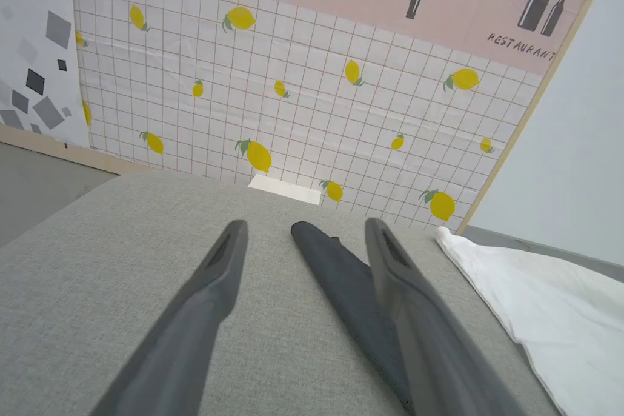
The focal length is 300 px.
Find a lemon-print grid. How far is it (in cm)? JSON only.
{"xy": [331, 146], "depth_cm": 89.8}
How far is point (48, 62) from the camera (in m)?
0.88
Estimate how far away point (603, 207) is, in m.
1.05
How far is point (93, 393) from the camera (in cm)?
17.7
